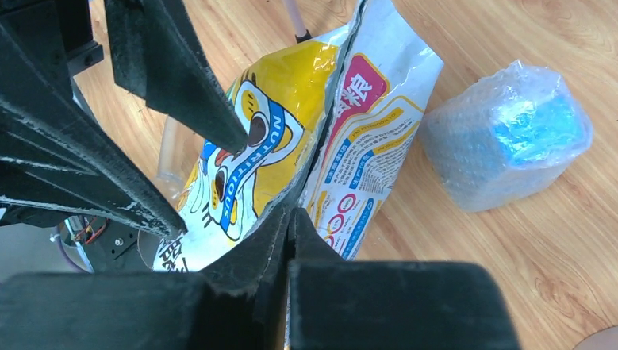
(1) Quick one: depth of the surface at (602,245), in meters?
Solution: 0.336 meters
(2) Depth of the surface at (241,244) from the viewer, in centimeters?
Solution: 9.9 centimeters
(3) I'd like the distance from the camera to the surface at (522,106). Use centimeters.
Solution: 17.0 centimeters
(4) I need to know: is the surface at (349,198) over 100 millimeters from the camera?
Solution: Yes
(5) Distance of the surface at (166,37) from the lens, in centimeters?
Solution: 14.0 centimeters
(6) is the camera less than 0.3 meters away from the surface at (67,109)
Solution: Yes
